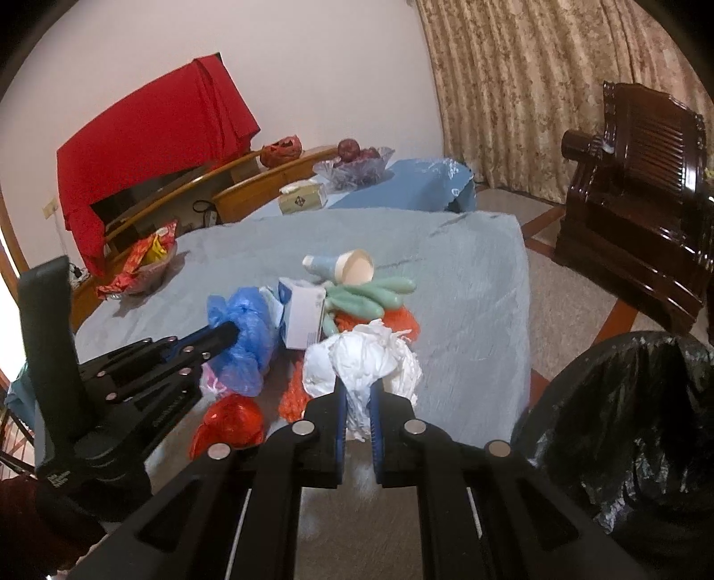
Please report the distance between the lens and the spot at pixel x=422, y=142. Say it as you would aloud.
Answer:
two hundred ten centimetres
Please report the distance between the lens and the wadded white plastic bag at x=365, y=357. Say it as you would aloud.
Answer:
twelve centimetres
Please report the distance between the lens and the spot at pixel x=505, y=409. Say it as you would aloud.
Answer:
sixteen centimetres
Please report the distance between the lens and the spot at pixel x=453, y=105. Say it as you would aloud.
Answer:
one hundred eighty-six centimetres
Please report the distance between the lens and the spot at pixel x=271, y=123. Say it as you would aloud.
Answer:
one hundred forty-six centimetres
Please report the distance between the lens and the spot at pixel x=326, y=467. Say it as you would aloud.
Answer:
seven centimetres
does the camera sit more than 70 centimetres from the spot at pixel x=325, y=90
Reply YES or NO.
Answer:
YES
